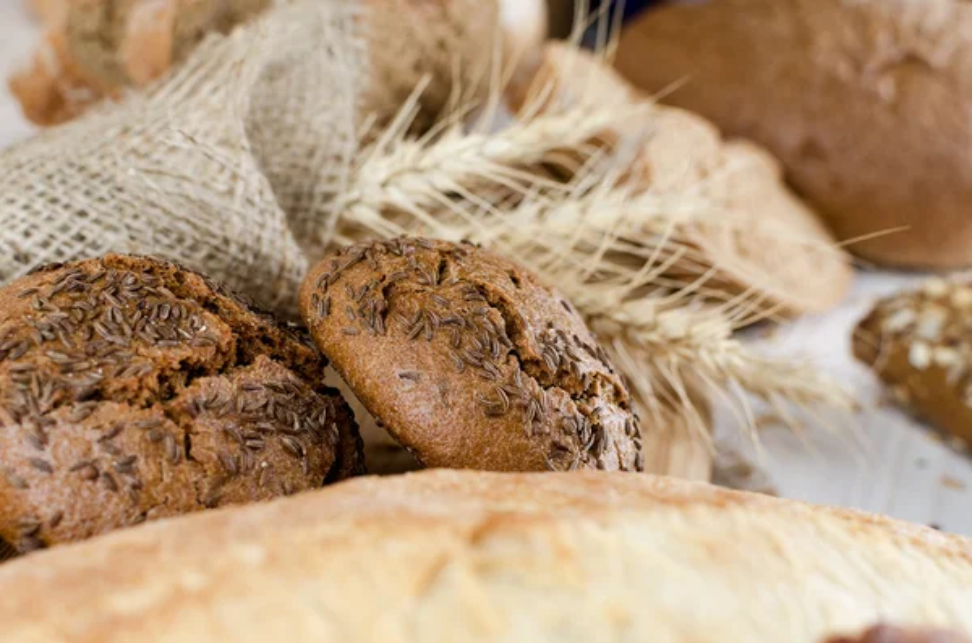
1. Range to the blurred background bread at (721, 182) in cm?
42.9 cm
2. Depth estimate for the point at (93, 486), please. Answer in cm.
25.6 cm
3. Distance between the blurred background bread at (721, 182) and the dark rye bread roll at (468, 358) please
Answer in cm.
17.5 cm
